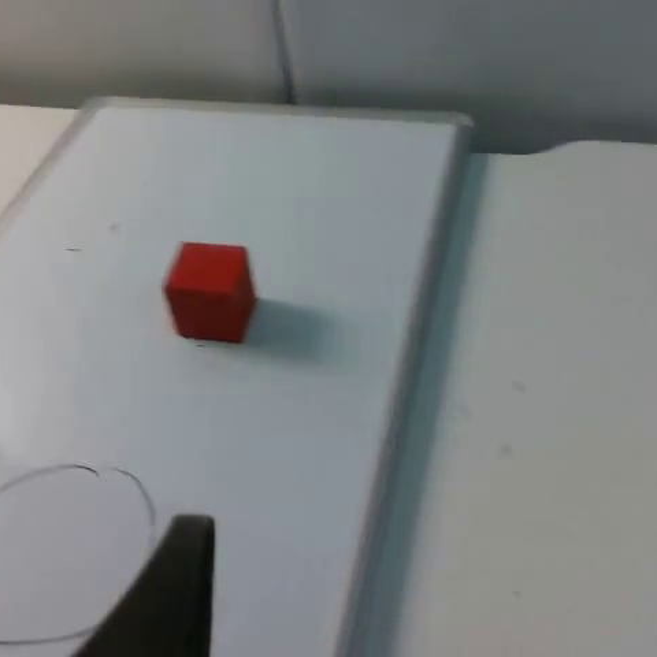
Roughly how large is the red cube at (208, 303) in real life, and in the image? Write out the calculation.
Physical size ≈ 6.7 cm
Endpoints: (206, 338), (213, 246)
Size in the image = √((213 - 206)² + (338 - 246)²) = 92 px
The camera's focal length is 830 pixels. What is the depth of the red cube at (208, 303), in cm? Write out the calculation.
Depth = focal length × physical size / size in the image = 830 × 6.7 / 92 = 60.4 cm
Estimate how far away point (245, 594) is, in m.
0.467
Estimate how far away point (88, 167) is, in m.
0.788
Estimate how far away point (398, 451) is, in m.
0.521
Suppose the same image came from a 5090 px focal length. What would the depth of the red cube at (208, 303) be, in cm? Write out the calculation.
Depth = focal length × physical size / size in the image = 5090 × 6.7 / 92 = 370.7 cm
